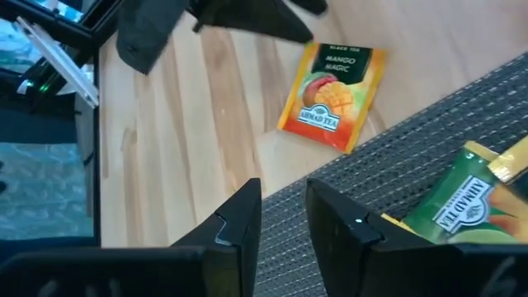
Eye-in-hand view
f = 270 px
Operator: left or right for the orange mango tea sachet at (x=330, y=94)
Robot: right
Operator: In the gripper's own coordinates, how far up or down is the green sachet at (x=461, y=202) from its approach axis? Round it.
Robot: 2 centimetres down
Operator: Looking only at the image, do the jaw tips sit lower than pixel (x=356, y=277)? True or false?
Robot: false
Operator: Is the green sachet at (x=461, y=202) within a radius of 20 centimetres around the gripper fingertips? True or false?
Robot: true
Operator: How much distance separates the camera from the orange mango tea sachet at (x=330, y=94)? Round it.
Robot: 20 centimetres
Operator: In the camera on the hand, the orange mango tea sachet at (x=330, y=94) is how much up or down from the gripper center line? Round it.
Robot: 2 centimetres up
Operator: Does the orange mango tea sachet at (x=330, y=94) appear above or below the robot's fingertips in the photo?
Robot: above
